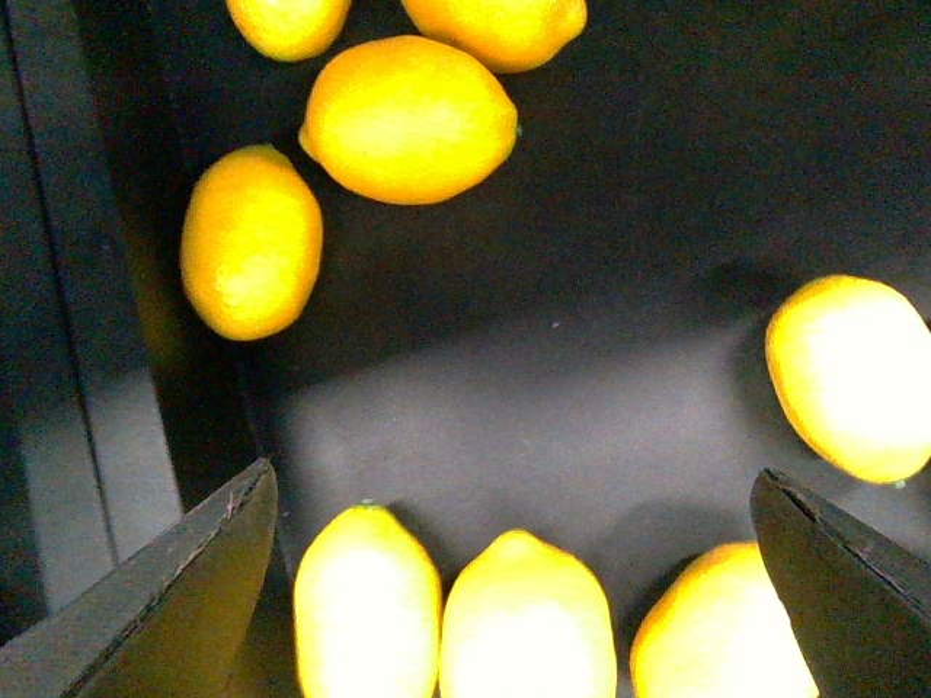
**Question:** quick one: x, y, z of the lemon from the camera in m? axes x right, y down, z forward.
**Answer:** (0.020, 0.086, 0.190)

**Question:** What are the camera-frame x, y, z coordinates of the lemons, in m? The axes are x right, y down, z forward.
**Answer:** (-0.022, -0.091, 0.222)

